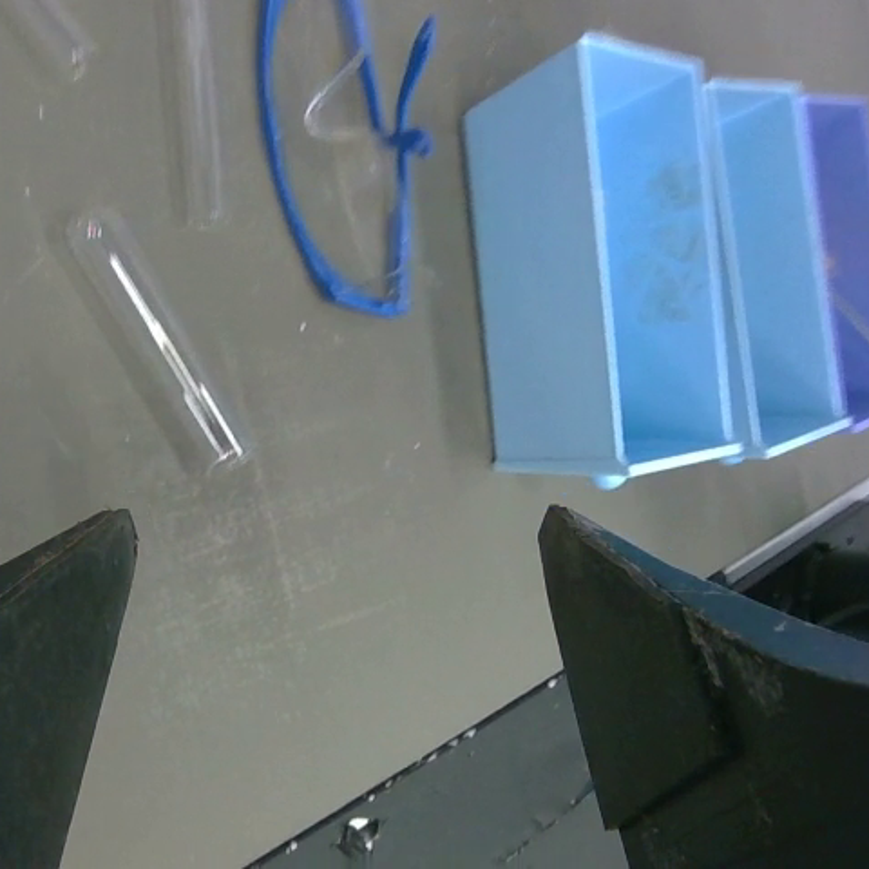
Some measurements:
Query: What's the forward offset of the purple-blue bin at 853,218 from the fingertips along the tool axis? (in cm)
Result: Close to 26.2 cm.
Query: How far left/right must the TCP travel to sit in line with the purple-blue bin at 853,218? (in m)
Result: My estimate is 0.285 m to the right.
